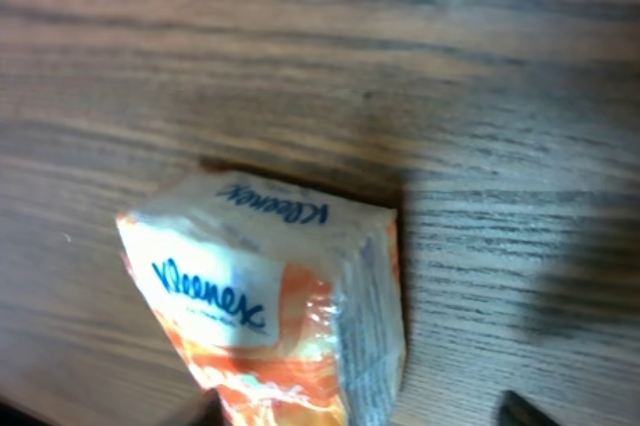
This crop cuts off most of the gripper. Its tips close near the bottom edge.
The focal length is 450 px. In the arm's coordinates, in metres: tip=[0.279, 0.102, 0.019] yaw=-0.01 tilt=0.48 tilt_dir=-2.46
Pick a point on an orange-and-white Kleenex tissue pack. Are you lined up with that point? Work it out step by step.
Orange-and-white Kleenex tissue pack: at (265, 256)
Going straight down, the gripper lands at: (356, 414)
Offset right in the image ≈ -0.017 m
Offset up in the image ≈ 0.038 m
Image right, in the arm's axes = (cos(yaw), sin(yaw)) = (cos(-0.01), sin(-0.01)) = (1.000, -0.010)
Image up, in the arm's axes = (-sin(yaw), cos(yaw)) = (0.010, 1.000)
Move = offset right * image right + offset up * image up = -0.017 * (1.000, -0.010) + 0.038 * (0.010, 1.000) = (-0.017, 0.038) m
Target = tip + move = (0.279, 0.102) + (-0.017, 0.038) = (0.262, 0.140) m
Length of the move = sqrt((-0.017)^2 + 0.038^2) = 0.042 m
Lined up (within 0.02 m)? 0.042 >= 0.02, so no
